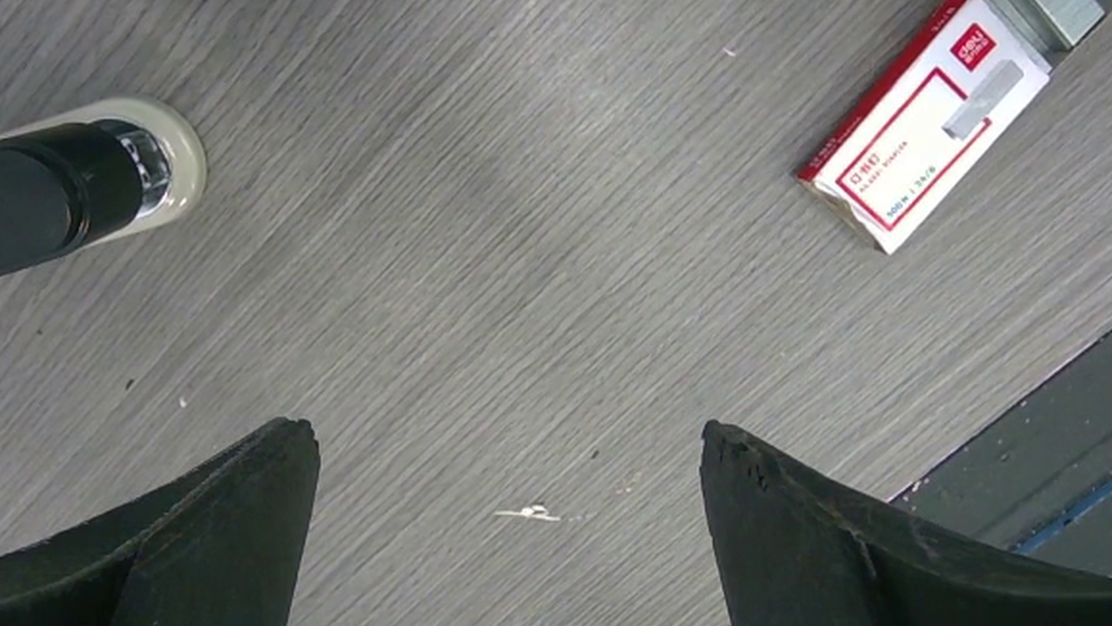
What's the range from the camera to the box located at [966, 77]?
approx. 22.0 cm
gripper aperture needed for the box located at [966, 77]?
approx. 3.9 cm
